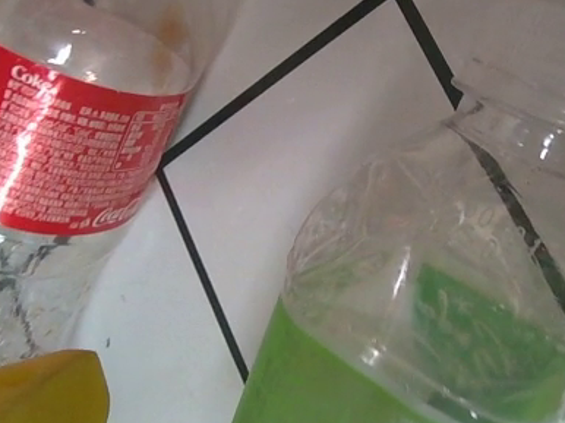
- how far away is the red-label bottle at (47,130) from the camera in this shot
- 14.4 centimetres
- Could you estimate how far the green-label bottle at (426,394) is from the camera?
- 8.7 centimetres
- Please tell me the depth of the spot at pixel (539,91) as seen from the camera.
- 12.4 centimetres
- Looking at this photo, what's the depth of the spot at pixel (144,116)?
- 15.3 centimetres
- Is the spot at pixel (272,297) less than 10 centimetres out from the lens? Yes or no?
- No
